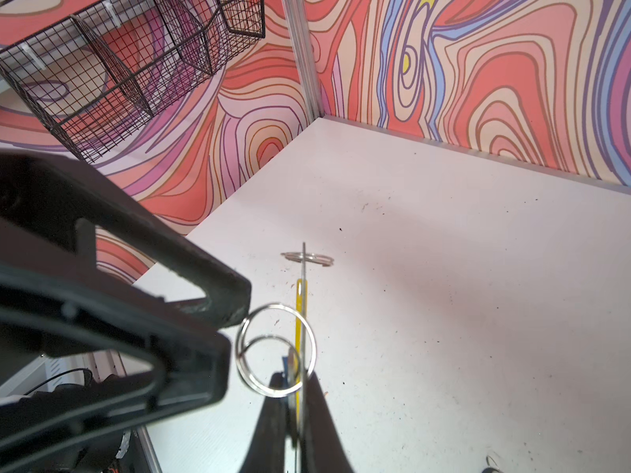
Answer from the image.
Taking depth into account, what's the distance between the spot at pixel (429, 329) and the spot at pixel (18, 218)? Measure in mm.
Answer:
about 410mm
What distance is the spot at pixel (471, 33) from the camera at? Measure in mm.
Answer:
about 470mm
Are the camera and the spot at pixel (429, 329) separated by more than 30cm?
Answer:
yes
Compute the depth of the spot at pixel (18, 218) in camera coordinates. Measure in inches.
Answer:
about 2.9in
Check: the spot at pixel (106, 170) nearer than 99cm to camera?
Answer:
yes
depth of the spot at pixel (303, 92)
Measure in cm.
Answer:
about 75.5cm
